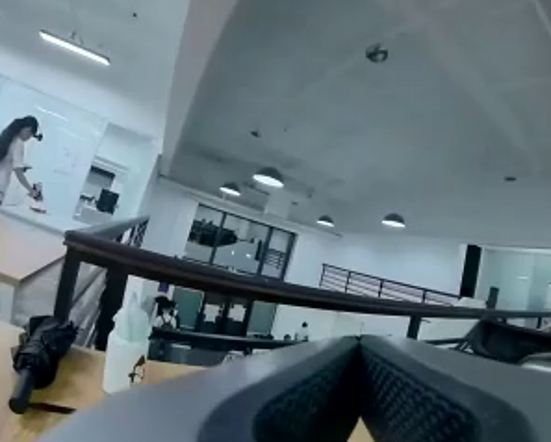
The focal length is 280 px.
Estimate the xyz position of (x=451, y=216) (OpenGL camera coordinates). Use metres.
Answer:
(3.190, 0.044, -4.444)

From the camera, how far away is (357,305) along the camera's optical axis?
115.1 centimetres

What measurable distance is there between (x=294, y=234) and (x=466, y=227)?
133.30 inches

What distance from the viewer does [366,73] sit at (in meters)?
2.960

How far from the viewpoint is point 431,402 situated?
0.203 feet

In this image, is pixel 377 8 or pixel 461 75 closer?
pixel 377 8

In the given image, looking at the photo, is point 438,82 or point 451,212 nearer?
point 438,82

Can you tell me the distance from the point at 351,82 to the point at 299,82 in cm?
75.4

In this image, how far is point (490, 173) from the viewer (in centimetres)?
396.7

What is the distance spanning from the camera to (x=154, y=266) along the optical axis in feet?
2.843

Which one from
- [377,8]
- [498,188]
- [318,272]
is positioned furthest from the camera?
[318,272]

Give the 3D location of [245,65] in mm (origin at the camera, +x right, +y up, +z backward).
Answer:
(-485, 2087, -3591)

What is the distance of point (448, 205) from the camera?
456.1cm

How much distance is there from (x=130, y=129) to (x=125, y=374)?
504.0 cm

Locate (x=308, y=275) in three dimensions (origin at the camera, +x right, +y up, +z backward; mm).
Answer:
(642, -1107, -5621)

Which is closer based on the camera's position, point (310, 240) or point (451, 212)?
point (451, 212)

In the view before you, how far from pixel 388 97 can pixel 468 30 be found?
1.428 metres

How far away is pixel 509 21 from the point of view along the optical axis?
151.4cm

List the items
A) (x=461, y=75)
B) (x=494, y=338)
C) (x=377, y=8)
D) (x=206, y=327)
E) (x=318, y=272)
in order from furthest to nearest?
(x=206, y=327), (x=318, y=272), (x=461, y=75), (x=377, y=8), (x=494, y=338)

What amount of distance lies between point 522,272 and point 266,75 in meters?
5.478

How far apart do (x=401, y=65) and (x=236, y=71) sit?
2.301 m

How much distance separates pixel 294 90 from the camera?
3.777 metres

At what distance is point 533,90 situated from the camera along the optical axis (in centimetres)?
202.1
